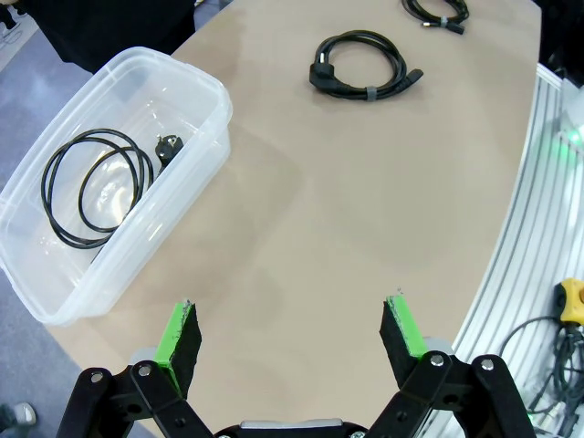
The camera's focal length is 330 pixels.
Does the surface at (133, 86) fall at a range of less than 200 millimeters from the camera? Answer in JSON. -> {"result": false}
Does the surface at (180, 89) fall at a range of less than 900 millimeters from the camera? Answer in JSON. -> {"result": true}
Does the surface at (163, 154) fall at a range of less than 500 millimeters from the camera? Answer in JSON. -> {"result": true}
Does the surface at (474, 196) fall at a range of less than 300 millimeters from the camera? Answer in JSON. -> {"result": false}
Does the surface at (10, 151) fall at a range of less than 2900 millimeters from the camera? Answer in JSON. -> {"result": true}
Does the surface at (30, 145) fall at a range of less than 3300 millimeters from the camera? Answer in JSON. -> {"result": true}
